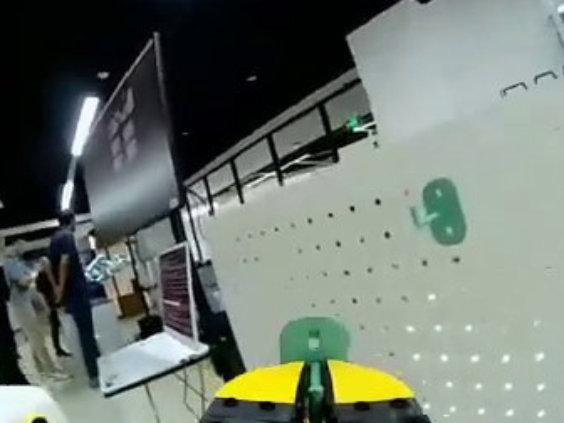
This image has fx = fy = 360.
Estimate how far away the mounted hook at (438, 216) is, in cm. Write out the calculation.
Real size ≈ 4.5 cm
Edges: (428, 183), (447, 246)
Apparent size = sqrt((447 - 428)^2 + (246 - 183)^2) = 66 px
Distance from the camera = focal length * real size / apparent size = 360 * 4.5 / 66 = 24.5 cm
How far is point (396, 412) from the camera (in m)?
0.075
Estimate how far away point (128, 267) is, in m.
4.147
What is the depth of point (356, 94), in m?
3.726
